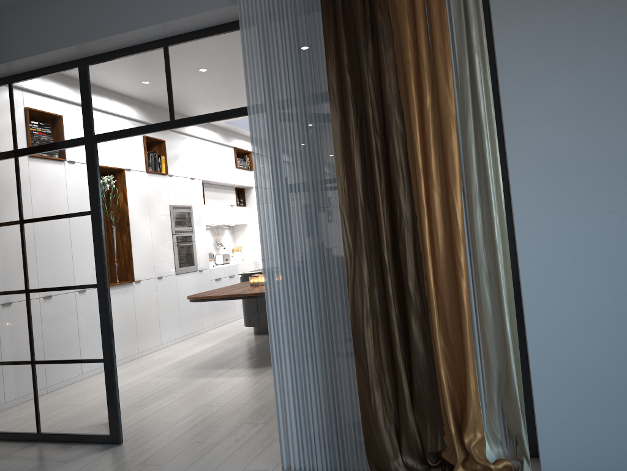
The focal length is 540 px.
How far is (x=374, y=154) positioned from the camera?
9.15 feet

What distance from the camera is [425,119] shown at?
9.08 feet

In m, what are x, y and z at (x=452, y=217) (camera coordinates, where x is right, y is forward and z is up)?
(0.69, 2.69, 0.02)

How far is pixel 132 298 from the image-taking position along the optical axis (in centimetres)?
681

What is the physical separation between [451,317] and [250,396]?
245 centimetres

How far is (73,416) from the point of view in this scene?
12.7ft

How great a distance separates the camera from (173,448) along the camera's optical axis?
11.7 feet

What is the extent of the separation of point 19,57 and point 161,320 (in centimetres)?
437

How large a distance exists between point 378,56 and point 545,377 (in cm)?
183

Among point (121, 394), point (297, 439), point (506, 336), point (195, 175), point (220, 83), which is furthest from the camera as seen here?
point (195, 175)

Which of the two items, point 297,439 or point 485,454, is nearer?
point 485,454

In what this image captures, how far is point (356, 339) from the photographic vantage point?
2.75 metres

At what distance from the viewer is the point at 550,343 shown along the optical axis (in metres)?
2.68

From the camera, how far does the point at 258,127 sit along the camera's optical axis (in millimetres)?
3139

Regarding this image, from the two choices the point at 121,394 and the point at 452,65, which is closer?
the point at 452,65

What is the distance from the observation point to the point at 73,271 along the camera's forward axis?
387 centimetres

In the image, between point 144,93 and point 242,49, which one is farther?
point 144,93

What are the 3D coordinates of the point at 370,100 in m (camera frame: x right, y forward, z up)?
(0.30, 2.81, 0.62)

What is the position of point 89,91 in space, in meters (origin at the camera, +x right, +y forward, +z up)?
(-1.57, 3.82, 0.91)

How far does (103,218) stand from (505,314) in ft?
8.86

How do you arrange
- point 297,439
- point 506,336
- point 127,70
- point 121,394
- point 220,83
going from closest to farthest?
1. point 506,336
2. point 297,439
3. point 220,83
4. point 127,70
5. point 121,394

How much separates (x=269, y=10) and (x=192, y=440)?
2.80 meters

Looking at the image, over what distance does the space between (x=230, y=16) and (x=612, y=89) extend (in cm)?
220
